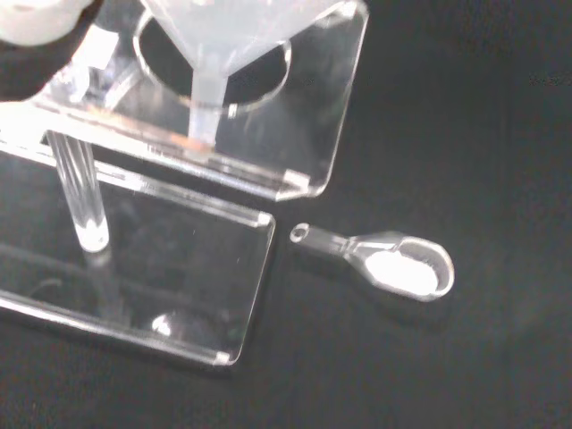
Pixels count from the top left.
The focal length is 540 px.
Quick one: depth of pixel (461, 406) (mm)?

Approximately 328 mm

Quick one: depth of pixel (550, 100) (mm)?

Approximately 456 mm

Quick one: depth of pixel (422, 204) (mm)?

Approximately 384 mm

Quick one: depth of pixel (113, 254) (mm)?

Approximately 321 mm

